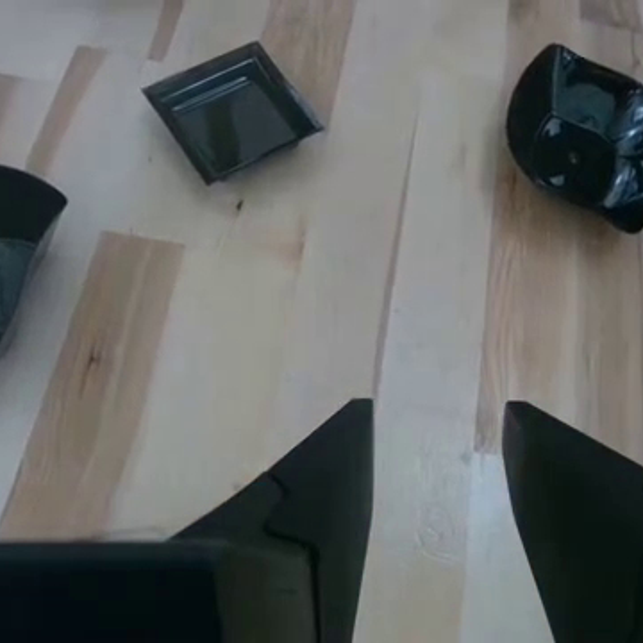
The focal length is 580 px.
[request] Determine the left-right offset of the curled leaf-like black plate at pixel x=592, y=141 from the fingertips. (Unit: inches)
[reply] right 3.6 inches
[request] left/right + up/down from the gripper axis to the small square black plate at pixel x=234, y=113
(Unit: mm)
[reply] left 84 millimetres, then up 55 millimetres
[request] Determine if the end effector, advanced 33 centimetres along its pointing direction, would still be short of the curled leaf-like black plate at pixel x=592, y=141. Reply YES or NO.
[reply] NO
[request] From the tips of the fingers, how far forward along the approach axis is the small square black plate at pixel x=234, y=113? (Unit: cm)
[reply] approximately 20.3 centimetres
